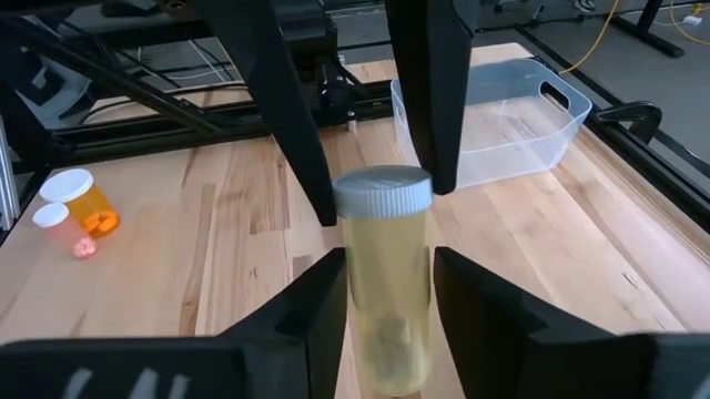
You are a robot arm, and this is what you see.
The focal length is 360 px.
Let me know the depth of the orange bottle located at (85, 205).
36.1 cm
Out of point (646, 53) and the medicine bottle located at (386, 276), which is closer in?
The medicine bottle located at (386, 276)
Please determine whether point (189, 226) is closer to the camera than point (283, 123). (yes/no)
No
